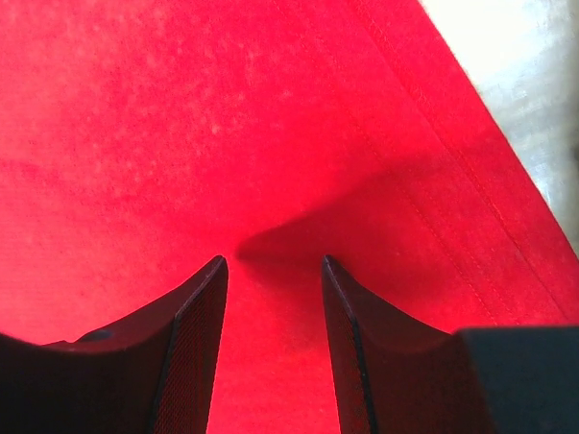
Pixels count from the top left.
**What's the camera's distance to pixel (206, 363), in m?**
It's about 0.114 m away.

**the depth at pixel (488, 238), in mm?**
The depth is 131 mm.

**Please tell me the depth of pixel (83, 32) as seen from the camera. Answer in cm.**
The depth is 14.6 cm.

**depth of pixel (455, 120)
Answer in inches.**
The depth is 4.8 in.

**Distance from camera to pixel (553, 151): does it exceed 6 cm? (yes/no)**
yes

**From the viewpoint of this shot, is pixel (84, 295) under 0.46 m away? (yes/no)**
yes

